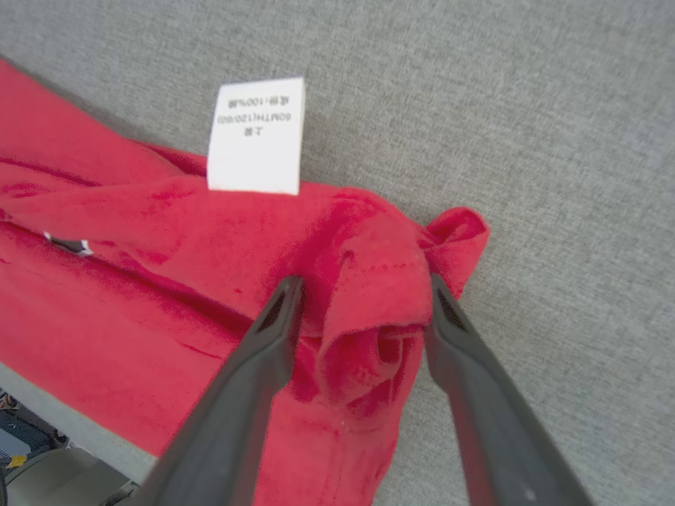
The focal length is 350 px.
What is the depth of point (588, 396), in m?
0.12
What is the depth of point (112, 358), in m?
0.15
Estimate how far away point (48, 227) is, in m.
0.13
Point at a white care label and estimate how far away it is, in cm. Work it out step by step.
Position in the image: (256, 137)
Endpoints: (252, 191), (259, 81)
Size in the image = sqrt((259 - 252)**2 + (191 - 81)**2) = 110 px
Physical size ~ 3.2 cm
Distance from the camera = focal length * physical size / size in the image = 350 * 3.2 / 110 = 10.2 cm
